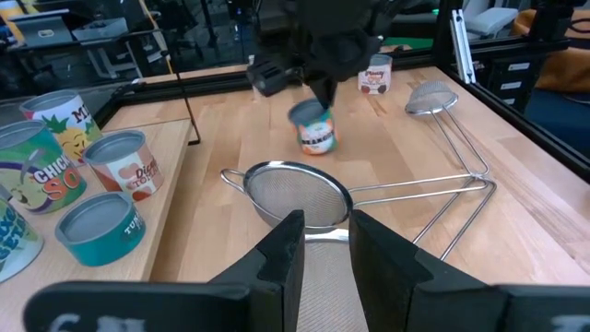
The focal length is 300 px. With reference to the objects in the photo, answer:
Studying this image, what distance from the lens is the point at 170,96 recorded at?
0.67 meters

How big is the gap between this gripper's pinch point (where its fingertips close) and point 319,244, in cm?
21.3

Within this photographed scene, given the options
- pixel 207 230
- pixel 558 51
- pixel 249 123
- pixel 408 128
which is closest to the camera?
pixel 207 230

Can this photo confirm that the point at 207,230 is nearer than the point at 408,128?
Yes

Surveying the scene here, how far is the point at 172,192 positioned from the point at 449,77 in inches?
22.64

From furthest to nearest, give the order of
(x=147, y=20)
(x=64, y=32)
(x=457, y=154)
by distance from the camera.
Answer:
(x=147, y=20)
(x=64, y=32)
(x=457, y=154)

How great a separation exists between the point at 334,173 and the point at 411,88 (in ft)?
0.99

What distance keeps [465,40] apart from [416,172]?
0.38m

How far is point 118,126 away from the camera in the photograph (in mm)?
586

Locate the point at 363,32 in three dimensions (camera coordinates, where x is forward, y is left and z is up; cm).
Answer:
(30.3, -6.7, 13.9)

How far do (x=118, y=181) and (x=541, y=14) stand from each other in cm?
85.2

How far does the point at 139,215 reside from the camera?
294mm

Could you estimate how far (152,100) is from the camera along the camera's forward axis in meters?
0.67

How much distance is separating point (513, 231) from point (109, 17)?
221.5cm

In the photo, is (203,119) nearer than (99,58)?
Yes

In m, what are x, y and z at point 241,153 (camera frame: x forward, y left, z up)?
(0.470, 0.088, 0.025)

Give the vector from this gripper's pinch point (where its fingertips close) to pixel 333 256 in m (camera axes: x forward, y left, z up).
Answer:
(0.192, -0.026, -0.069)

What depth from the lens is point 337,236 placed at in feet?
0.95

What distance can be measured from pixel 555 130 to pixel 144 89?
117.0cm

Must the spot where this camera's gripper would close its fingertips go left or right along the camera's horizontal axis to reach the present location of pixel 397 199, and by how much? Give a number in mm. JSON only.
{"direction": "right", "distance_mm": 110}

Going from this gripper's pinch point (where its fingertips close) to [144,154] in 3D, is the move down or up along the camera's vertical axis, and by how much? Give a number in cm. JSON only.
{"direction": "up", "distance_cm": 3.5}

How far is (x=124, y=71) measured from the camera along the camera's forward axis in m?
2.45

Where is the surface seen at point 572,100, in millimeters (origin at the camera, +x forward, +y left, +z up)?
(1029, -958, 241)

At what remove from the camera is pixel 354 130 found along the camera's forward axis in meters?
0.49

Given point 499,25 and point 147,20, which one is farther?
point 147,20

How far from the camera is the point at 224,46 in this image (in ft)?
11.23

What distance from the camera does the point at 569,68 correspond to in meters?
1.02
